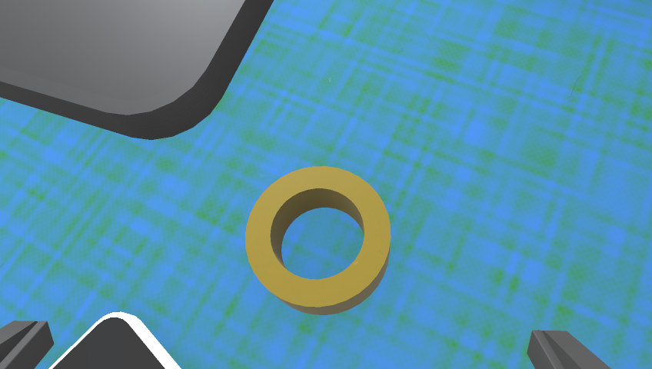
When you look at this photo, can you tell me which of the two, the surface at (155, 71) or the surface at (499, 208), is positioned farther away from the camera that took it?
the surface at (155, 71)
Find the depth of the surface at (528, 175).
170 millimetres
If I'm looking through this camera, how far away is the surface at (307, 334)?
155 millimetres
depth of the surface at (554, 295)
152 millimetres
